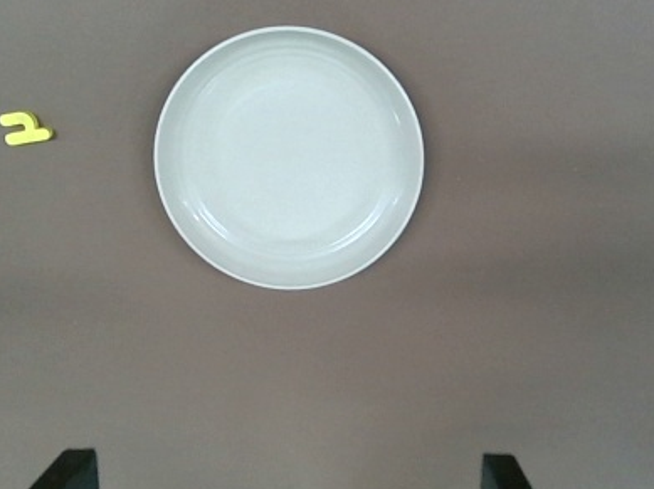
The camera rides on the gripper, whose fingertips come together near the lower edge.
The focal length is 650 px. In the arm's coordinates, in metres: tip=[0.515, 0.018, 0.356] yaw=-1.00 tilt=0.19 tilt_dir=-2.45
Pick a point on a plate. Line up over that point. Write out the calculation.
Plate: at (291, 145)
Going straight down, the gripper lands at: (308, 171)
Offset right in the picture ≈ -0.012 m
Offset up in the picture ≈ 0.021 m
Picture right, in the arm's axes = (cos(yaw), sin(yaw)) = (cos(-1.00), sin(-1.00)) = (0.540, -0.841)
Picture up, in the arm's axes = (-sin(yaw), cos(yaw)) = (0.841, 0.540)
Move = offset right * picture right + offset up * picture up = -0.012 * (0.540, -0.841) + 0.021 * (0.841, 0.540) = (0.011, 0.021) m
Target = tip + move = (0.515, 0.018) + (0.011, 0.021) = (0.526, 0.039) m
Length of the move = sqrt(0.011^2 + 0.021^2) = 0.024 m
Already lined up (within 0.02 m)? 0.024 >= 0.02, so no
